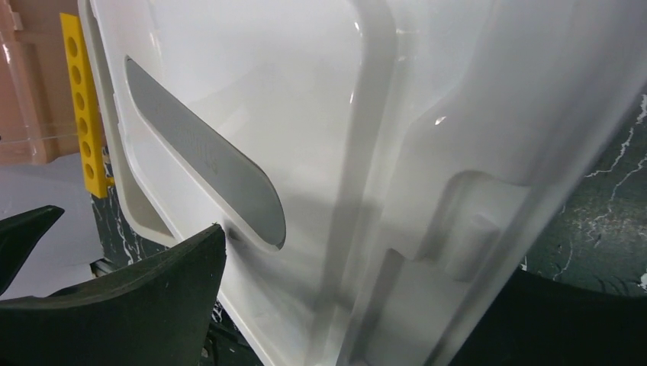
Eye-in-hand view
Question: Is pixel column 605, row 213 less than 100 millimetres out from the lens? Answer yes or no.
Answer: no

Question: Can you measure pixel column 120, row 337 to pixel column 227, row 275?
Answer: About 96 millimetres apart.

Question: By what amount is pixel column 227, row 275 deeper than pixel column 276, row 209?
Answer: Estimated 42 millimetres.

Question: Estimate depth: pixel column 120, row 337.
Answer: I'd say 70 millimetres.

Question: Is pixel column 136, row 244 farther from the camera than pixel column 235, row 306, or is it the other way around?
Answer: It would be pixel column 136, row 244.

